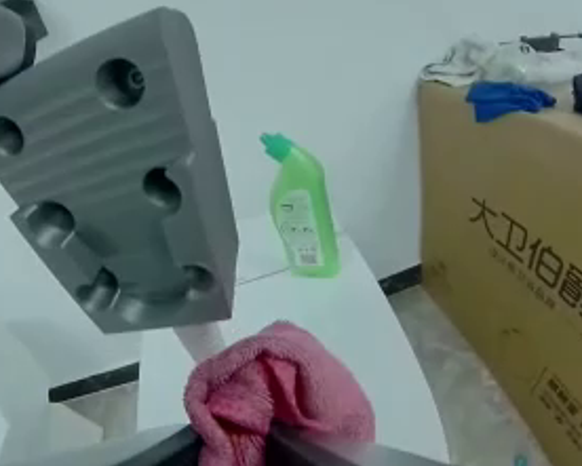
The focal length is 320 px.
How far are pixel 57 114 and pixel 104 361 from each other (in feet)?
3.32

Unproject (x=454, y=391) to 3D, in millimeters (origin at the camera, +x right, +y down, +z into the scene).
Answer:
(446, 403, 751)

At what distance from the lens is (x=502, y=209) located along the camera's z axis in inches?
22.78

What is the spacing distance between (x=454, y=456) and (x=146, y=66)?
0.91m

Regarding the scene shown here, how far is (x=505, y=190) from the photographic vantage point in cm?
55.9

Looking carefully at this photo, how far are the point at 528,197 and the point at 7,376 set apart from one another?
111.2cm

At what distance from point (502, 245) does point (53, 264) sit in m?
0.72

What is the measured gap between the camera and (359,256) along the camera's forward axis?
52.1cm

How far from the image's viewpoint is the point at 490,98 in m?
0.52

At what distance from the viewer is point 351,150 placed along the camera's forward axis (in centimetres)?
76.1

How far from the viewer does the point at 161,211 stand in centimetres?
8.7

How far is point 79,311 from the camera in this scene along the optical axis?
0.72m

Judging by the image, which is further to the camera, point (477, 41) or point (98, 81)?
point (477, 41)

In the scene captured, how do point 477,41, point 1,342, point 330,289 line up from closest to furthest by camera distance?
point 330,289 → point 1,342 → point 477,41

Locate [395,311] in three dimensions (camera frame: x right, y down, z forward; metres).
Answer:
(0.336, 0.241, 0.985)

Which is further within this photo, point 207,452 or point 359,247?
point 359,247

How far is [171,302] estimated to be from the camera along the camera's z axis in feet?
0.34

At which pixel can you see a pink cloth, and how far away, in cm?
(279,393), 9.3 cm
